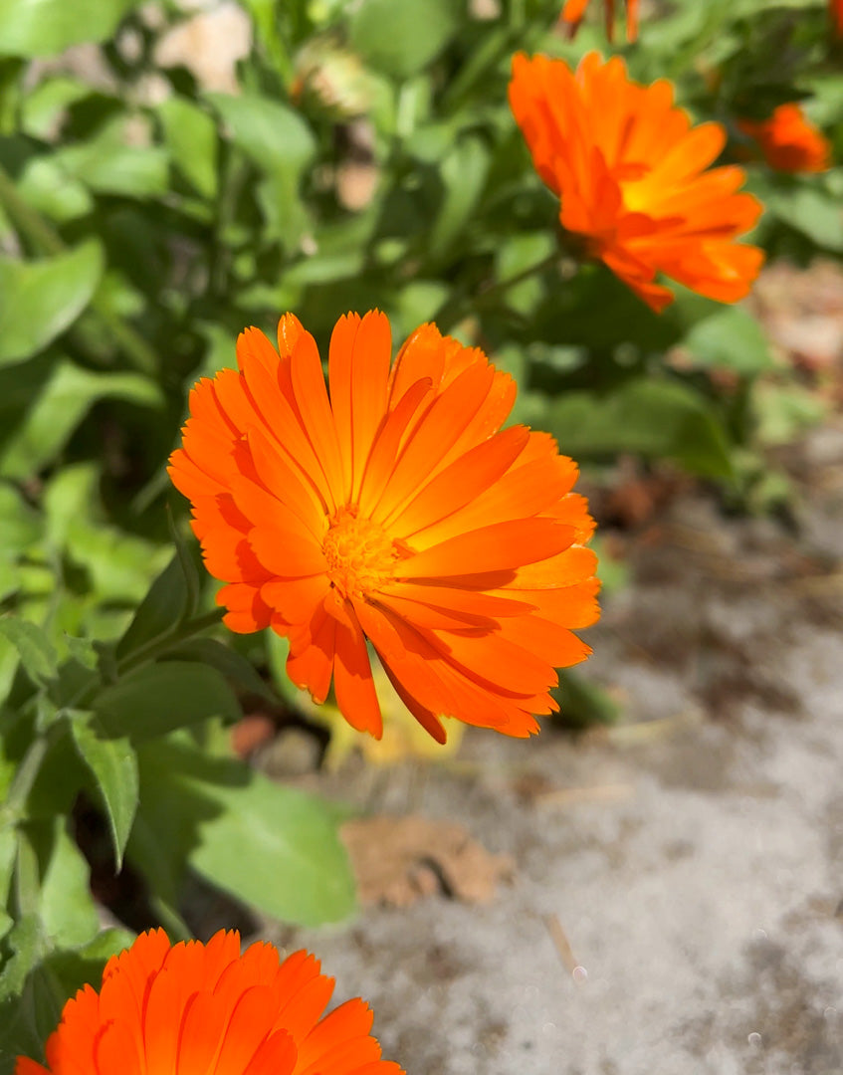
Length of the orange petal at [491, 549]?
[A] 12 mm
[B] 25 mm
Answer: [B]
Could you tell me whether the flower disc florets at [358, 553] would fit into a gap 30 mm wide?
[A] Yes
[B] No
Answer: [A]
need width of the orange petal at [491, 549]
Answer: 6 mm
